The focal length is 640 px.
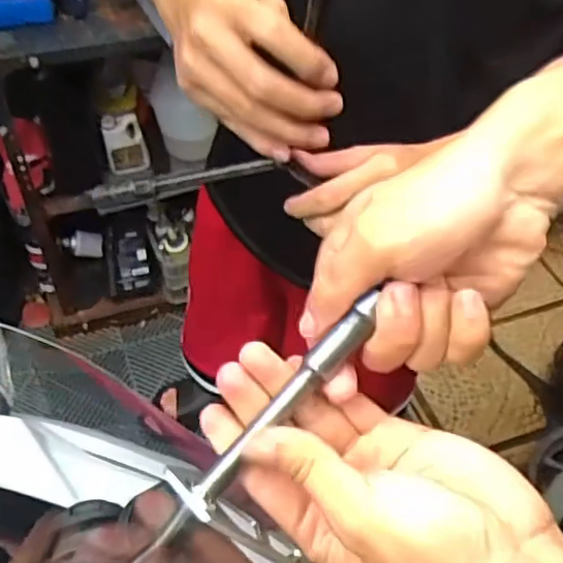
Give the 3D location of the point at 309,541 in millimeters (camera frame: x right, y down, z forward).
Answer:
(12, 116, 287)

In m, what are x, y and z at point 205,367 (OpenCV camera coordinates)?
(-0.127, 0.142, 1.063)

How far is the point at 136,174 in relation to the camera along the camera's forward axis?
1510 mm

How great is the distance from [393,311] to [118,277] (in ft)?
4.801

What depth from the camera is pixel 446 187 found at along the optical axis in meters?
0.277

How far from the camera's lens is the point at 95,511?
12.02 inches

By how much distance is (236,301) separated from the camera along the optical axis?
975 mm

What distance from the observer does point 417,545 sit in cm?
24.9

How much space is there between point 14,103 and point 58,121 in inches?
4.43

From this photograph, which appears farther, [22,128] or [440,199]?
[22,128]

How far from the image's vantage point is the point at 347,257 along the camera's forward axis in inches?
11.05

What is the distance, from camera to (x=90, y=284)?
5.425 feet

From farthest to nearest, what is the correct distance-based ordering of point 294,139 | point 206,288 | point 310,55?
point 206,288
point 294,139
point 310,55

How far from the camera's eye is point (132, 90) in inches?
60.90

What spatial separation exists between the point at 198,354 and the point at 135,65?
782 mm

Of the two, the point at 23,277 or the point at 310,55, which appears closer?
the point at 310,55

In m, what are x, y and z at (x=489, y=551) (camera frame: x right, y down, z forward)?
(0.080, 0.104, 0.249)

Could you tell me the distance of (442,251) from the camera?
0.276 m

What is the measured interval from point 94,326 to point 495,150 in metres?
1.504

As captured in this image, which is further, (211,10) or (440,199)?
(211,10)

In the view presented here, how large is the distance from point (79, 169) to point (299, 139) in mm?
1388

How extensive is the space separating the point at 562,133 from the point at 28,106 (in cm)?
142.7

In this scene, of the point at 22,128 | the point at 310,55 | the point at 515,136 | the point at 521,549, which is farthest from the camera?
the point at 22,128
